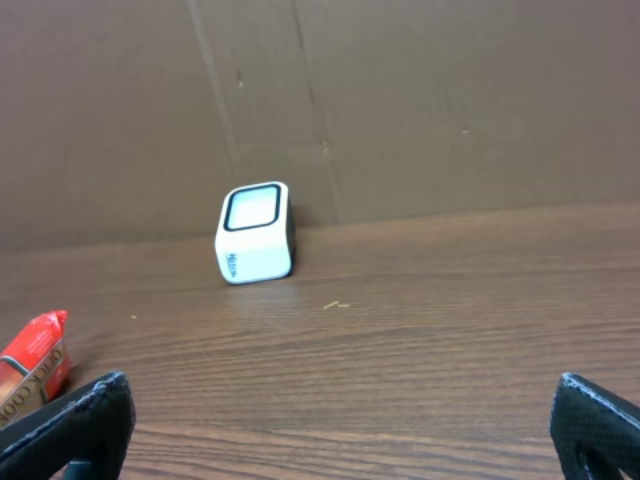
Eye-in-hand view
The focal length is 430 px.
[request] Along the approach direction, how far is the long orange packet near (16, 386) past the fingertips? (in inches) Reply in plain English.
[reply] I'd say 7.8 inches.
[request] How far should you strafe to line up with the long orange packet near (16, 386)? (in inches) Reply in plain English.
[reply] It comes to 10.6 inches left.
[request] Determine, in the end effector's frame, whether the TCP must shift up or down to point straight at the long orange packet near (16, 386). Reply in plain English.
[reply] The gripper should go down.
